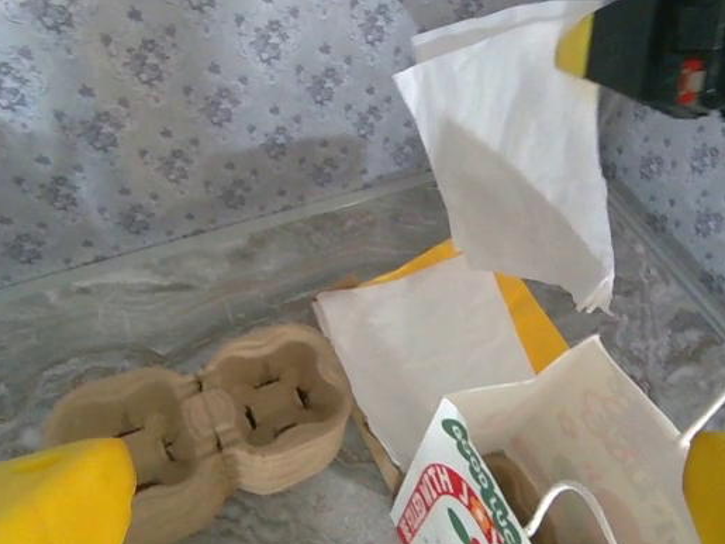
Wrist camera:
Need depth of point 417,517 from the camera. Reply in plain English.
Point 417,517 is at a depth of 0.424 metres.
Give me the depth of point 648,405. Reply in plain English.
From the viewpoint of this photo, point 648,405 is 0.305 metres away.
How much distance separates the camera from point 665,371? Reply in plain English.
The camera sees point 665,371 at a depth of 0.614 metres.
Need the farther of point 572,375 and point 59,360 from the camera. Reply in plain English.
Of point 572,375 and point 59,360, the camera is farther from point 59,360.
From this vantage point, how far off is point 603,245? Reply in plain English.
The depth of point 603,245 is 0.335 metres.
How long would a straight line from point 665,371 to point 251,140 be? Reply in plain English.
Going straight from point 665,371 to point 251,140 covers 0.543 metres.
How far off is point 251,140 from whoever took this picture? Reply in plain English.
The distance between the camera and point 251,140 comes out to 0.632 metres.
